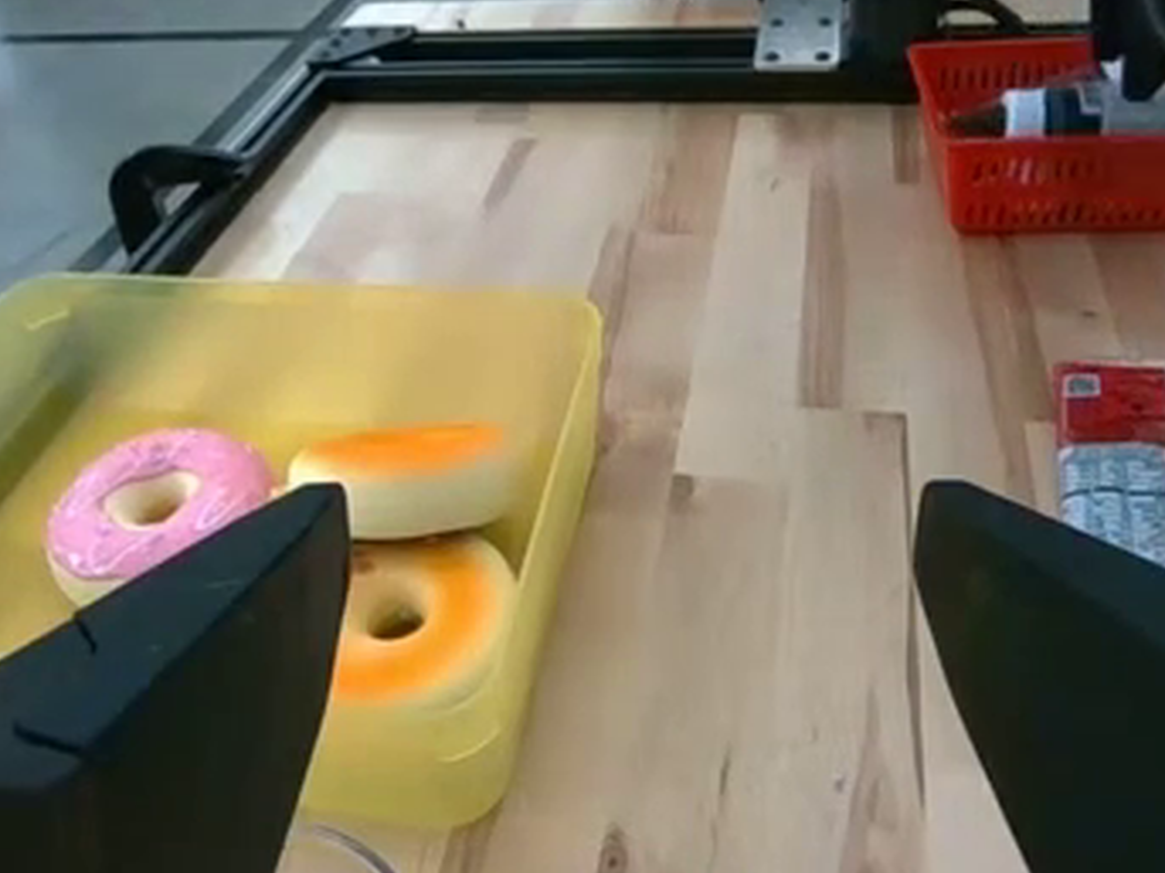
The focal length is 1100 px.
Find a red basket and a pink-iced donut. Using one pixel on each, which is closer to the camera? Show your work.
Red basket: at (1024, 185), depth ~ 50.8 cm
Pink-iced donut: at (178, 484), depth ~ 41.1 cm
Comparison: 41.1 < 50.8
Answer: pink-iced donut
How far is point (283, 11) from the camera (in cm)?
351.7
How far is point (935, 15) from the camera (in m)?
0.628
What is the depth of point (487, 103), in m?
0.714
